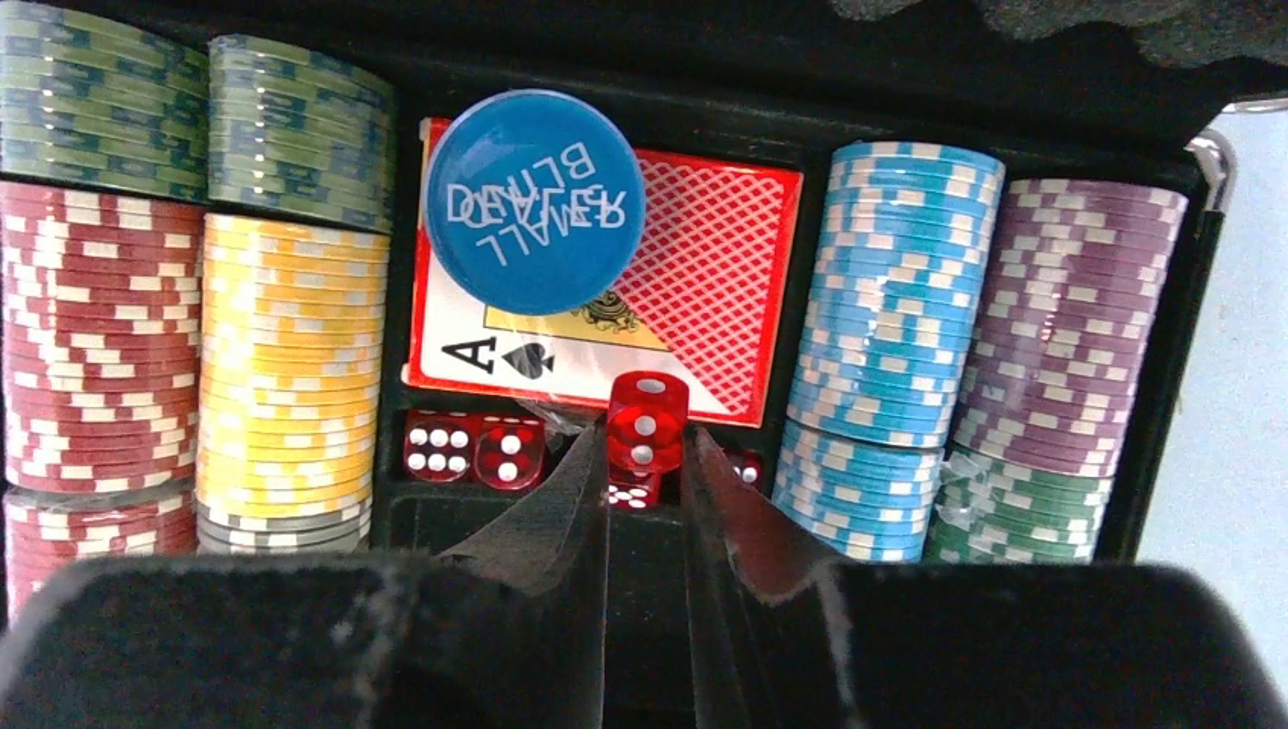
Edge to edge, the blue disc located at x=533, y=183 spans 49 millimetres.
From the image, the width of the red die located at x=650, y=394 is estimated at 17 millimetres.
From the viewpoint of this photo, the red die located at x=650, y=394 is 143 millimetres away.
